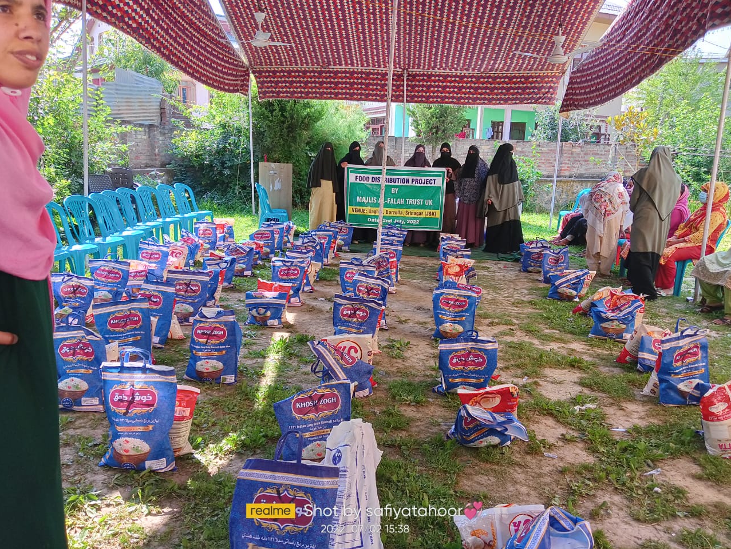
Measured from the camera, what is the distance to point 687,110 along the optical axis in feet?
52.2

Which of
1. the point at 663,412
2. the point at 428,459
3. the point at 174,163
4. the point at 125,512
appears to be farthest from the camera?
the point at 174,163

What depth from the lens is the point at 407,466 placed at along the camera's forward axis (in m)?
2.87

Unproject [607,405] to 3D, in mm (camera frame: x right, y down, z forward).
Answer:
(1691, 916, 3825)

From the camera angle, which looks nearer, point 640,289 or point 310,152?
point 640,289

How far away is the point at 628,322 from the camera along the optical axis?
5118mm

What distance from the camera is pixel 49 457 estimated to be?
138 cm

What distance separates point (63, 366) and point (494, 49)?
26.8 ft

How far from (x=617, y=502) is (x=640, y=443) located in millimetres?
660

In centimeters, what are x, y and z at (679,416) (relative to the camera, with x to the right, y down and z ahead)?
(210, 95, 365)

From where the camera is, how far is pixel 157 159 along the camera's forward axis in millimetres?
14014

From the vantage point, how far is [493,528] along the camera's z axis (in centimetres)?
213

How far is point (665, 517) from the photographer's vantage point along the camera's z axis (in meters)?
2.61

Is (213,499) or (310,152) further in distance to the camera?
(310,152)

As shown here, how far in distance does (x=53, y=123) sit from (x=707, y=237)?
9.45 m

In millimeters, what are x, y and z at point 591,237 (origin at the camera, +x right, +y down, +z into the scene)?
(3360, -558, 8143)

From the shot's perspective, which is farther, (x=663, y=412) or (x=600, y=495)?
(x=663, y=412)

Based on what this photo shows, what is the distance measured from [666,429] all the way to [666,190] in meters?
4.32

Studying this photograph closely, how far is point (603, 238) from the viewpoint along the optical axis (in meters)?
8.03

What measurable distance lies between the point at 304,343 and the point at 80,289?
1.83 meters

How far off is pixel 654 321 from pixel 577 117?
15.0 metres

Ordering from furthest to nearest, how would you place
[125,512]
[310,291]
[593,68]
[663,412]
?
[593,68] → [310,291] → [663,412] → [125,512]

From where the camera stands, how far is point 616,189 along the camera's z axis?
314 inches
